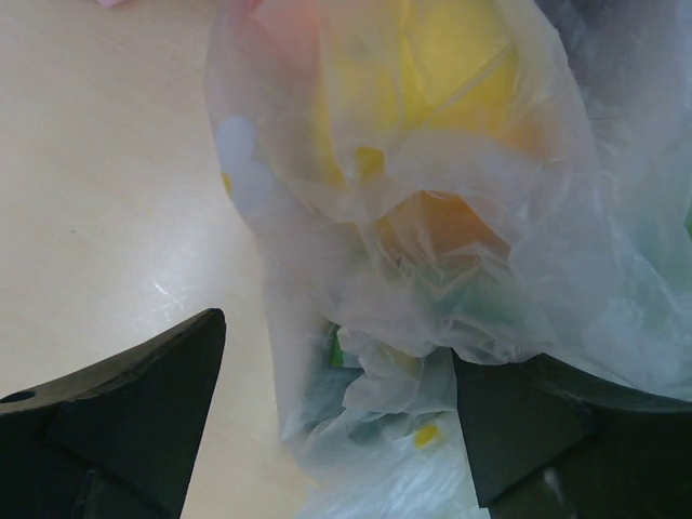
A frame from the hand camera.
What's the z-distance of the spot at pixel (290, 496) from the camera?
25.2 cm from the camera.
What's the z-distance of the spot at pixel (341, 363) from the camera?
21.2 cm from the camera.
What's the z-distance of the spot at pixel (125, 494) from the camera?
8.5 cm from the camera.
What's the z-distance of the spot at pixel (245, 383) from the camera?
22.8 cm from the camera.
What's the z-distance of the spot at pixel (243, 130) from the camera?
18.1 cm from the camera.
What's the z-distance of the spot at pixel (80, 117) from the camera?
18.5 cm from the camera.
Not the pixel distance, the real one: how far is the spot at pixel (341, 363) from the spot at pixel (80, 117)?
16.3 cm or so.
